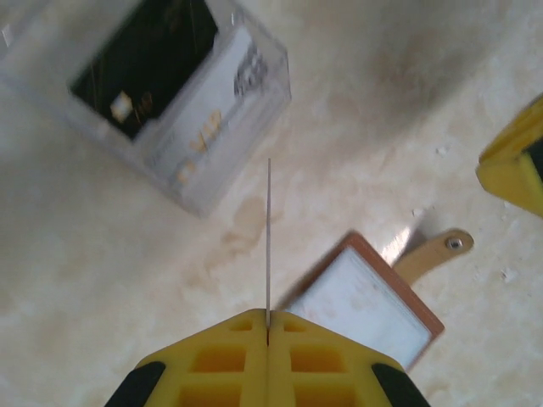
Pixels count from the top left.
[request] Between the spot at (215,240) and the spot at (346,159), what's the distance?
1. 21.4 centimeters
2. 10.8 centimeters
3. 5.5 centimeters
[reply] 2.
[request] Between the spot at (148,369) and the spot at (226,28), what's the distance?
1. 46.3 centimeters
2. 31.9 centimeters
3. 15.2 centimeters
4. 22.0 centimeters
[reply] 4.
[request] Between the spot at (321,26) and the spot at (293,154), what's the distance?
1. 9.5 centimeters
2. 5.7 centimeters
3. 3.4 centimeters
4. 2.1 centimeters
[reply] 1.
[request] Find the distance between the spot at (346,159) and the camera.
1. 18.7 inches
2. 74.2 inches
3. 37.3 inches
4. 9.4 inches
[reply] 4.
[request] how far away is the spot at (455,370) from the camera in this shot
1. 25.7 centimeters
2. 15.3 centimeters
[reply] 1.
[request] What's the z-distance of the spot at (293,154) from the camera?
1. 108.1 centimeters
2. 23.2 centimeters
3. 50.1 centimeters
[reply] 2.
